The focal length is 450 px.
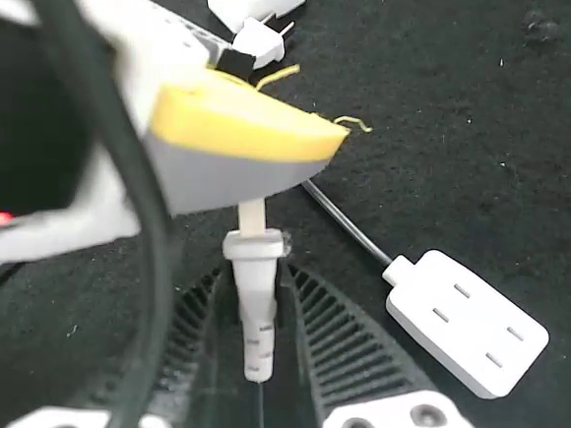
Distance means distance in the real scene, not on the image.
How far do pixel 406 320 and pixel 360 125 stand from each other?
0.098 meters

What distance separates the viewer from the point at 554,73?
0.224m

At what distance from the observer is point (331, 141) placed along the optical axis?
4.14 inches

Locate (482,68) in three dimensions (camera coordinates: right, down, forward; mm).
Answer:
(100, -74, 227)

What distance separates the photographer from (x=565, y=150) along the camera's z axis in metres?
0.204

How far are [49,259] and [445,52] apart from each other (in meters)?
0.213

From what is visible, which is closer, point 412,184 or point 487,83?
point 412,184

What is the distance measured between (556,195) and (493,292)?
0.070 meters

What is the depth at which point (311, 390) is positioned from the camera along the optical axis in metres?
0.086

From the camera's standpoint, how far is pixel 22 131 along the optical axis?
6.7 cm

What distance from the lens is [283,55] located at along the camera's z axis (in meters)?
0.234

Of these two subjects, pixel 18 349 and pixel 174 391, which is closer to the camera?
pixel 174 391

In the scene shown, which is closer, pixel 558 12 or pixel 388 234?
pixel 388 234

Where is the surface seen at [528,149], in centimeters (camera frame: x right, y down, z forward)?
(11.1, -3.0, 20.5)

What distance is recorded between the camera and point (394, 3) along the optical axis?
0.249m

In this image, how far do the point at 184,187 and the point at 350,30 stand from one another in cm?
19.3

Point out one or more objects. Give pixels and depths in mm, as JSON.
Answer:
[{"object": "slim white two-prong plug", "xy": [251, 315], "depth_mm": 122}, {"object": "flat white plastic outlet socket", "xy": [468, 320], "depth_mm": 153}]

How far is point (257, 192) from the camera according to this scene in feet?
0.301
